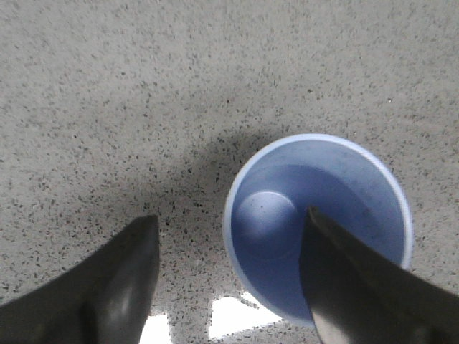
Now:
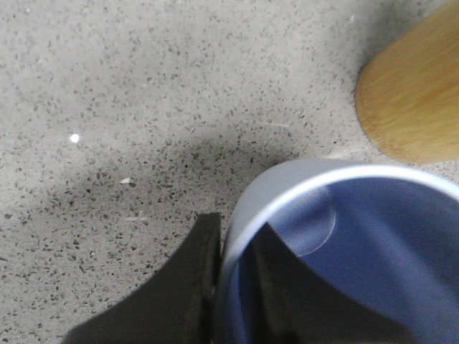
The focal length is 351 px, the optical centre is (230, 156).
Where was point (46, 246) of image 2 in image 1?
[328, 117]
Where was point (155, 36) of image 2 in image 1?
[426, 11]
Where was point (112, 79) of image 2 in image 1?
[393, 29]
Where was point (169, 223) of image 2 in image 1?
[409, 133]
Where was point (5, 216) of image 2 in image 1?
[309, 90]
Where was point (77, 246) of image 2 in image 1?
[347, 124]
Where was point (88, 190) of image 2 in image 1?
[362, 93]
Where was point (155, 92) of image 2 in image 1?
[419, 46]
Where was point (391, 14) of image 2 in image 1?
out of view
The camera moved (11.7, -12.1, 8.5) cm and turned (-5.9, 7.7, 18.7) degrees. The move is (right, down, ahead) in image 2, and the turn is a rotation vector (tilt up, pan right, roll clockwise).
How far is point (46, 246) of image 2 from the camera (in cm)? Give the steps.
Match in image 1: (328, 117)
Lens distortion: small
Without the rotation = (328, 117) rotated by (5.9, -7.7, -18.7) degrees = (258, 60)
Shift in x = 258 - 46 = 212 px
Pixels from centre = 258 - 230 = 28 px
Depth = (focal length * move right - pixels from centre * move ahead) / shift = (351 * 11.7 - 28 * 8.5) / 212 = (4106.7 - 238) / 212 = 3868.7 / 212 = 18.2 cm
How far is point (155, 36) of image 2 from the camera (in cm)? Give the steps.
Match in image 1: (426, 11)
Lens distortion: small
Without the rotation = (426, 11) rotated by (5.9, -7.7, -18.7) degrees = (317, -72)
Shift in x = 317 - 155 = 162 px
Pixels from centre = 317 - 230 = 87 px
Depth = (focal length * move right - pixels from centre * move ahead) / shift = (351 * 11.7 - 87 * 8.5) / 162 = (4106.7 - 739.5) / 162 = 3367.2 / 162 = 20.8 cm
